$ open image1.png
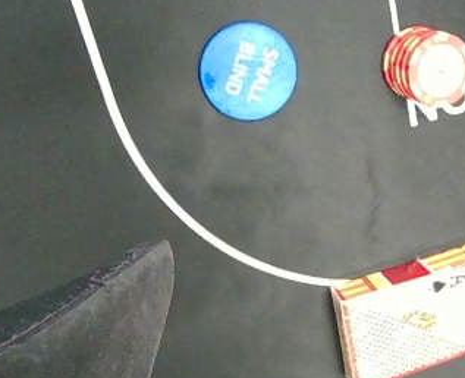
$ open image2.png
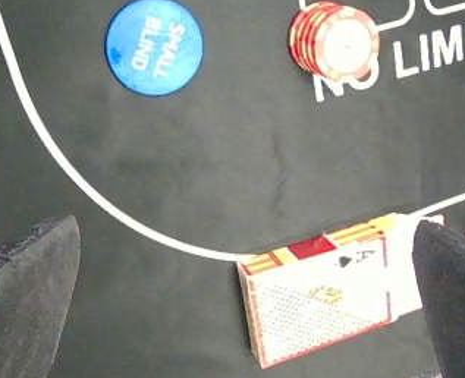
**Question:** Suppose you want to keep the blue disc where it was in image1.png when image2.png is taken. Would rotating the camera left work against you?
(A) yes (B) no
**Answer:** (B) no

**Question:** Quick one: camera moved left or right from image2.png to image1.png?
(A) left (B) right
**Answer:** (A) left

